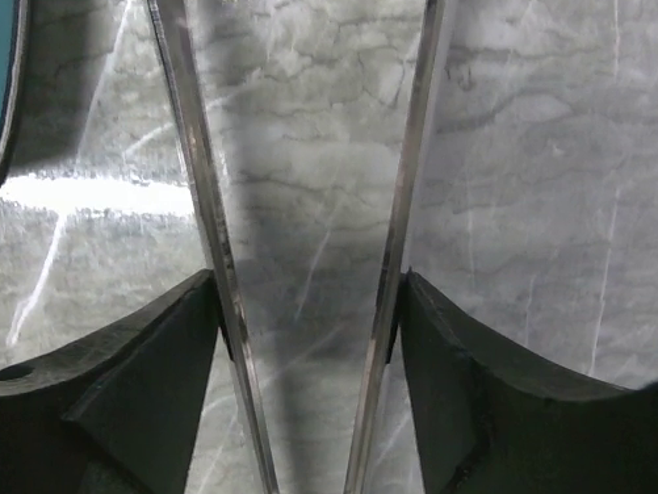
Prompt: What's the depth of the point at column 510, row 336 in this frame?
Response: 6.6 in.

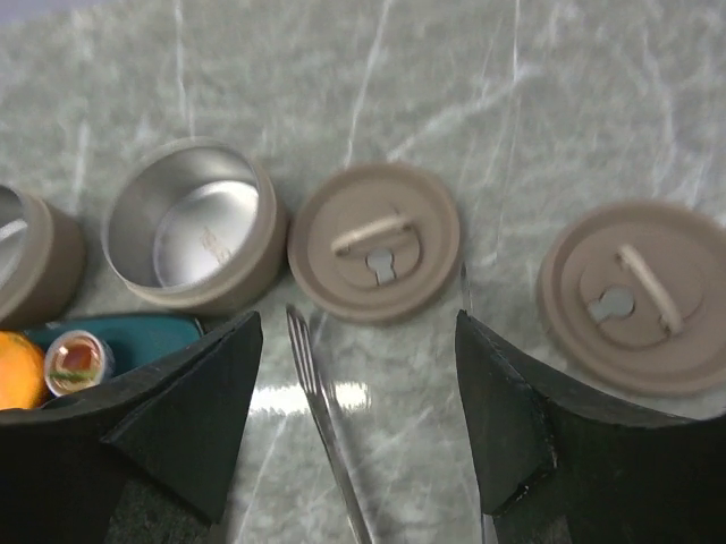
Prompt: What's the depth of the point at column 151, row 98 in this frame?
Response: 16.1 in.

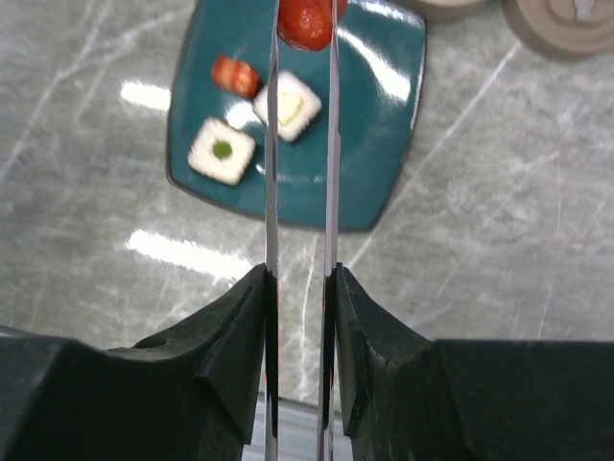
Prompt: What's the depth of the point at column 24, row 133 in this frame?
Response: 12.2 in.

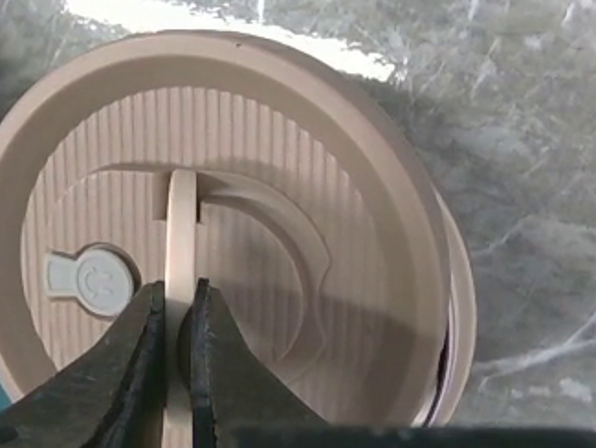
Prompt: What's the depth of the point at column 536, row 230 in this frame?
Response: 8.5 in.

